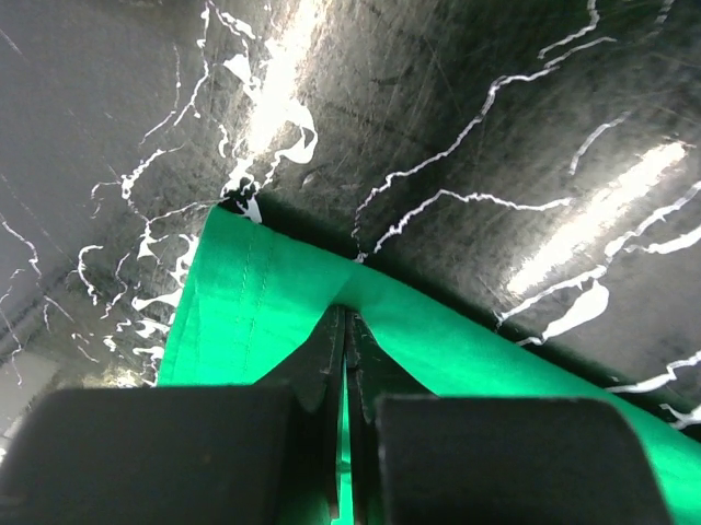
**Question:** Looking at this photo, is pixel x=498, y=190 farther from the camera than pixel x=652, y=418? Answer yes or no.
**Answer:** No.

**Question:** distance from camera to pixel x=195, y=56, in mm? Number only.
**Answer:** 104

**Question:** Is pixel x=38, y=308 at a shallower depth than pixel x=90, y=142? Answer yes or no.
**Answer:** No.

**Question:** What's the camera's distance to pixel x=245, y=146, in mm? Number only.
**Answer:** 118

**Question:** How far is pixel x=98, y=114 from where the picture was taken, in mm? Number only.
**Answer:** 121

